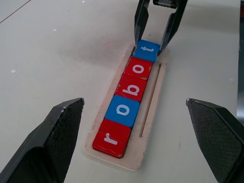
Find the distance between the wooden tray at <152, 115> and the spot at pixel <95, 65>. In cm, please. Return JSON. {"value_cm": 10.4}
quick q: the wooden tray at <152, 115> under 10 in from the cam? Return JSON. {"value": true}
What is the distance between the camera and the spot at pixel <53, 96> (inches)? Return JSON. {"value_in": 7.3}
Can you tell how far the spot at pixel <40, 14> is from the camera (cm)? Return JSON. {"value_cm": 27.1}
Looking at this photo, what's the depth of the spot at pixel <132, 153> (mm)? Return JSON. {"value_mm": 148}
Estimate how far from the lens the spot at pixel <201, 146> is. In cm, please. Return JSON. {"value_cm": 8.6}
